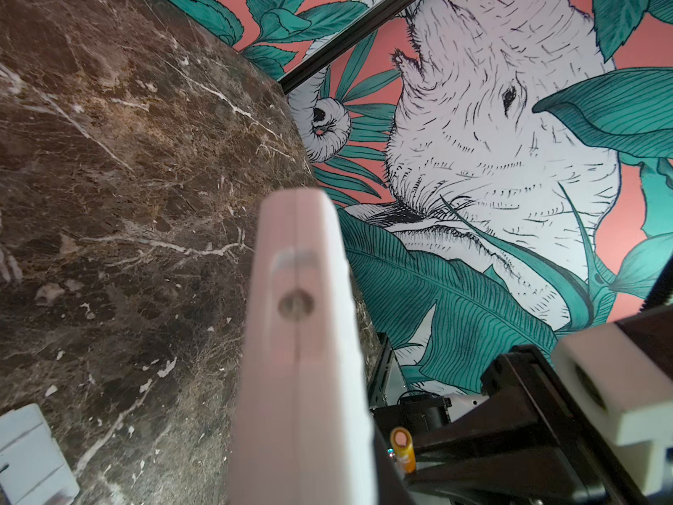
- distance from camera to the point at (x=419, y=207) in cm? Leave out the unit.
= 75.4
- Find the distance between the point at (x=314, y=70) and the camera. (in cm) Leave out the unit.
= 76.7
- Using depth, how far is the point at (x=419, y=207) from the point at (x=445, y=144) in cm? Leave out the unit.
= 15.4
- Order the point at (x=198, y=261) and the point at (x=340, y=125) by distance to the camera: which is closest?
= point at (x=198, y=261)
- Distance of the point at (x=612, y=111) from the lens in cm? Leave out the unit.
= 60.8
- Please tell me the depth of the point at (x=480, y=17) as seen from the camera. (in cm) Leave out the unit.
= 65.2
